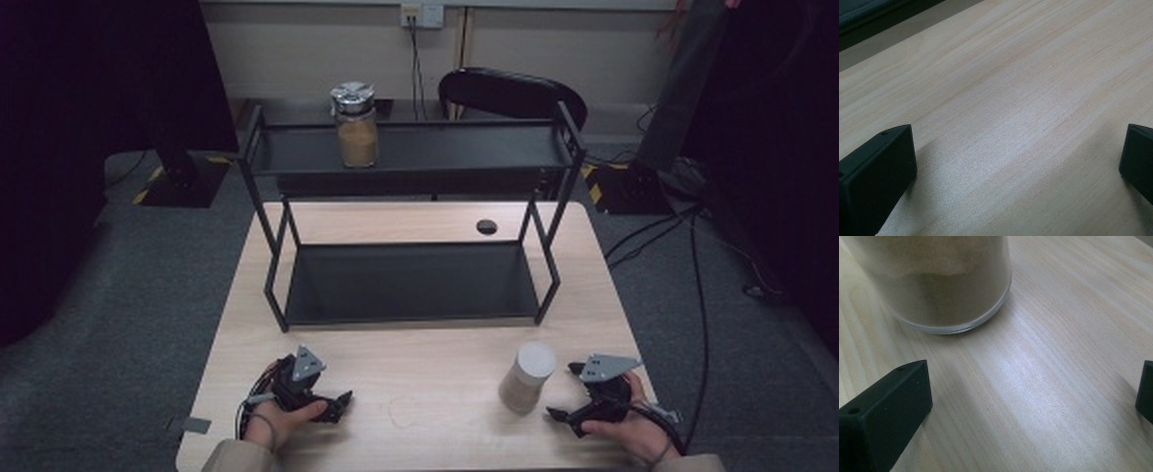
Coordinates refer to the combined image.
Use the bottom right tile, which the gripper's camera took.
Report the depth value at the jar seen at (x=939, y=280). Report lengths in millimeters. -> 111 mm
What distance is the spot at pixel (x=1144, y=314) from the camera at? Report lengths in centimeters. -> 14.9 cm
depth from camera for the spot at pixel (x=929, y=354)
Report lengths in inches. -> 5.9 in
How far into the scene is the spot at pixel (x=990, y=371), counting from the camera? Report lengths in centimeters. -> 14.0 cm
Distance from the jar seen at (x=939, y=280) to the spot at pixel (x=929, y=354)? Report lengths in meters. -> 0.056 m
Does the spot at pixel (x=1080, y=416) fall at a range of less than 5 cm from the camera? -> no
